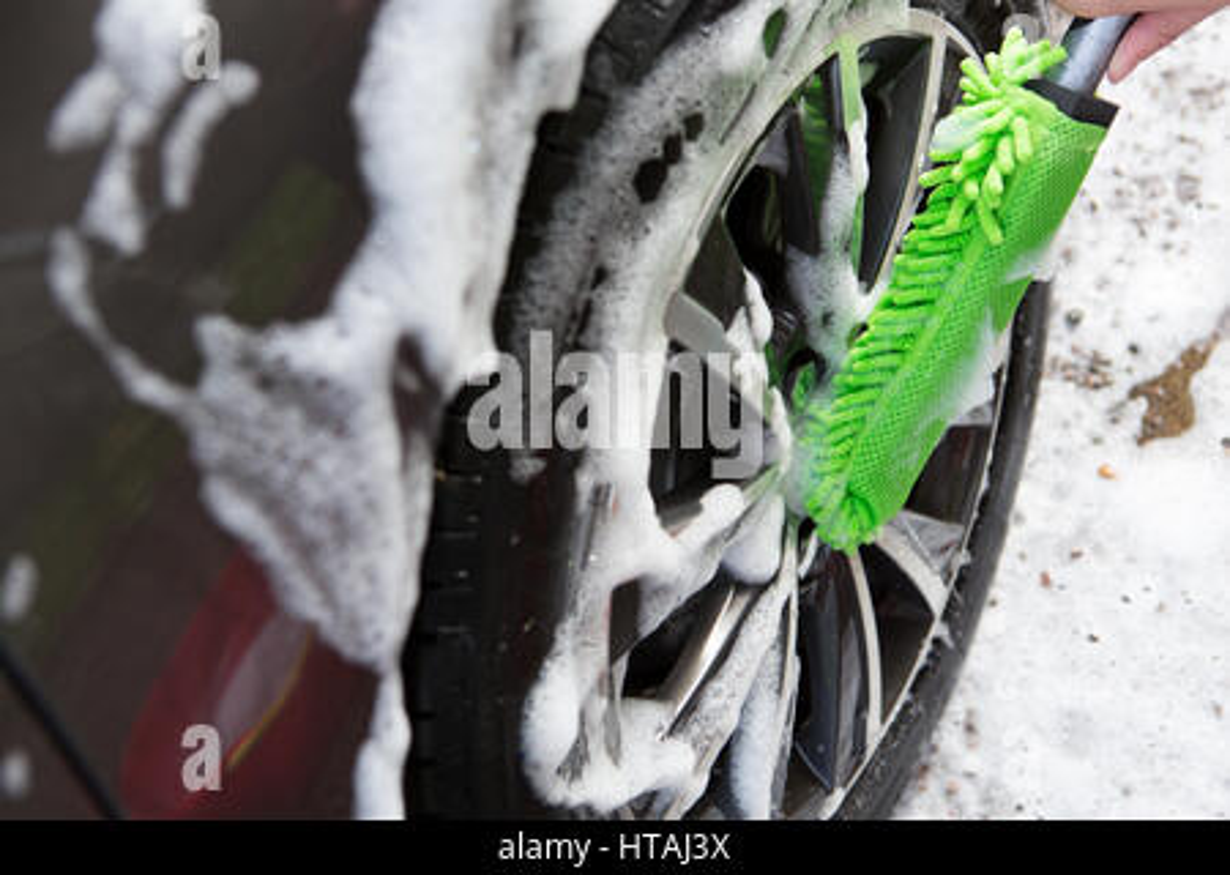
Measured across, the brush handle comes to 2.5 centimeters.
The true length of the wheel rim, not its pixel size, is 39.5 centimeters.
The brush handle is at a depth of 92.8 centimeters.
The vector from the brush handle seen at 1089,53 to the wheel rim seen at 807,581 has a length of 30.6 centimeters.
